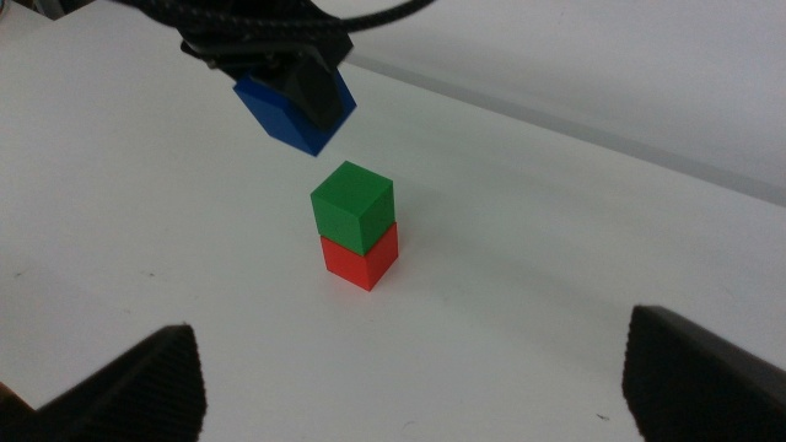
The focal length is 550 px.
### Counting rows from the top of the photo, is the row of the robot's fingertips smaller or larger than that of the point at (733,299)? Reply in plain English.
The row number is larger for the robot's fingertips.

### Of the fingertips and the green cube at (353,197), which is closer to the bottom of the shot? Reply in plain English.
The fingertips are closer to the bottom edge than the green cube at (353,197).

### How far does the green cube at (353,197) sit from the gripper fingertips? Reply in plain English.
Right now, the green cube at (353,197) is 33.3 centimeters from the gripper tips.

